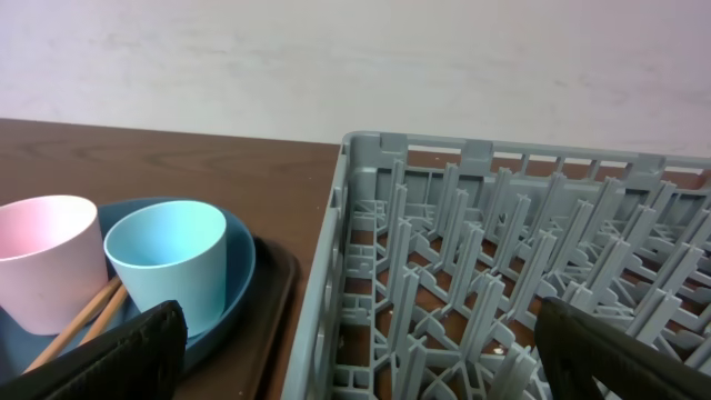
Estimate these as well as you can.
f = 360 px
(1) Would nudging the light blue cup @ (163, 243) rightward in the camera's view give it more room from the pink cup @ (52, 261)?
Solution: Yes
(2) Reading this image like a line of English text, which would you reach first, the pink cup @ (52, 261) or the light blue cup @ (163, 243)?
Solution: The pink cup
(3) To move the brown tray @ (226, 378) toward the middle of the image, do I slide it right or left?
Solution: Right
